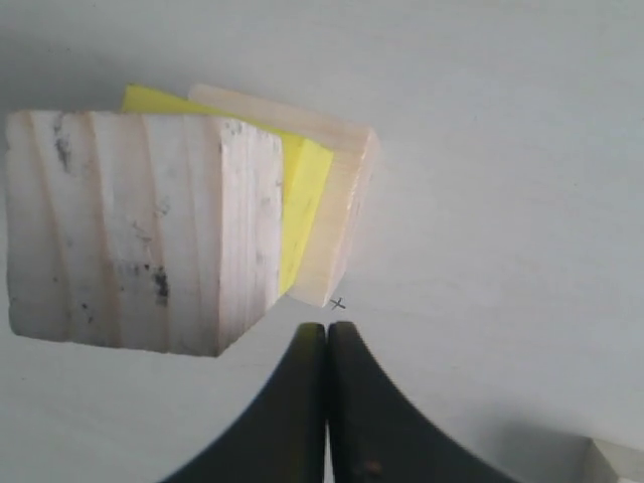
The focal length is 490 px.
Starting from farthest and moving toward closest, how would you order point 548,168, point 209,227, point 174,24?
point 174,24 > point 548,168 > point 209,227

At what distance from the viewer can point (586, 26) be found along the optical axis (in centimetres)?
26.5

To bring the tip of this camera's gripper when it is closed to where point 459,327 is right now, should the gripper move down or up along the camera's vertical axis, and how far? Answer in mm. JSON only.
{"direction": "down", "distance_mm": 26}

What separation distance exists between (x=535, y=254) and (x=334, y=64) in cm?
15.4

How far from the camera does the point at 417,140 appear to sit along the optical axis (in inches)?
11.00

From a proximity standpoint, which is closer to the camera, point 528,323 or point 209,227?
point 209,227

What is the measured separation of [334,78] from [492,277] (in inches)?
5.64

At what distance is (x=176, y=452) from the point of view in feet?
1.056

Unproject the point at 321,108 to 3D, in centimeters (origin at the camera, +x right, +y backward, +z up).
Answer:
(0.1, -28.7, 6.6)

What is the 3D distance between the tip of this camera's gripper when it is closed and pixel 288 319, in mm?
185

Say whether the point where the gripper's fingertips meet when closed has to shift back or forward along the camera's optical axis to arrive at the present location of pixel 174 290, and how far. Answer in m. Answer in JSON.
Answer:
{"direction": "back", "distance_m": 0.018}

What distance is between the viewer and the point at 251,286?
0.400 ft

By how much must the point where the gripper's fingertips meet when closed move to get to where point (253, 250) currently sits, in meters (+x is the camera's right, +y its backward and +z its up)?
(-0.018, 0.000, 0.027)

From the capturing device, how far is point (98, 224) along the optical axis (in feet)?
0.341

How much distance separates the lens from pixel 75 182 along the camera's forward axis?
10.4 centimetres

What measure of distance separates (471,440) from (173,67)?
279 millimetres

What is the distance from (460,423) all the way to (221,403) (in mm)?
145

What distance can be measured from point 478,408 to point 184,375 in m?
0.179

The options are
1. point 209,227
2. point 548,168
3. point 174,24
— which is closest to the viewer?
point 209,227

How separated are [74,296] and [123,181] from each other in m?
0.027

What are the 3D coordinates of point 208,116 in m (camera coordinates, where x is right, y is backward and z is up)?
(-0.022, -0.100, 0.021)

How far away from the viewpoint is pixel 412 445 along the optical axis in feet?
0.225

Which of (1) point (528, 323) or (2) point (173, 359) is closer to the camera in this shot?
(1) point (528, 323)

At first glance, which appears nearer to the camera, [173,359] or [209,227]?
[209,227]

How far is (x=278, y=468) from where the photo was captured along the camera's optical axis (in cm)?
6.3

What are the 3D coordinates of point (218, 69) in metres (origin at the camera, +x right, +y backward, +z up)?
(-0.060, -0.295, 0.090)

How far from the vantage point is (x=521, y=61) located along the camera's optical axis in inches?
10.61
